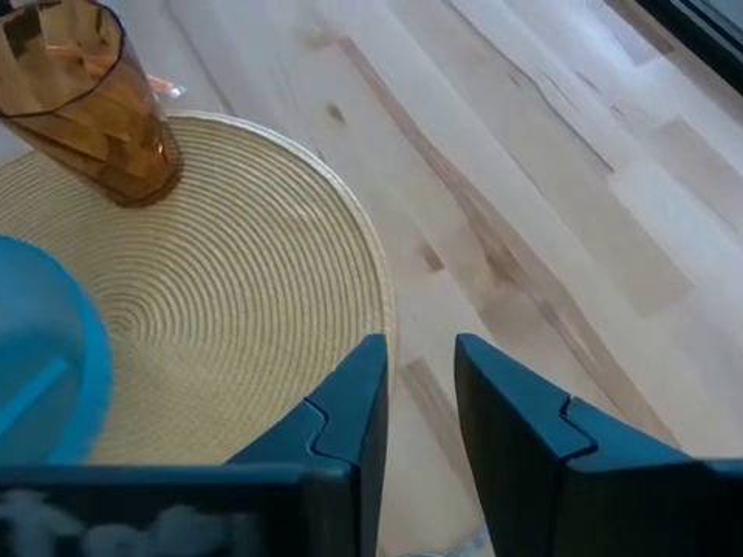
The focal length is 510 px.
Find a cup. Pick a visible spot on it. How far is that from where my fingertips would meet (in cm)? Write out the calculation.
Where the fingertips would meet: at (432, 362), depth: about 10.9 cm
Cup: at (53, 75), depth: about 29.9 cm
Forward = object depth - fingertip depth = 29.9 - 10.9 = 19.0 cm
Right of the fingertips: about -20.7 cm
Down from the fingertips: about -13.8 cm
Straight-line distance = sqrt(forward^2 + right^2 + down^2) = sqrt(19.0^2 + (-20.7)^2 + (-13.8)^2) = 31.3 cm
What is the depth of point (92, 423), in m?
0.265
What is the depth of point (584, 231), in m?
0.339
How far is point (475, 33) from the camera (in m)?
0.412
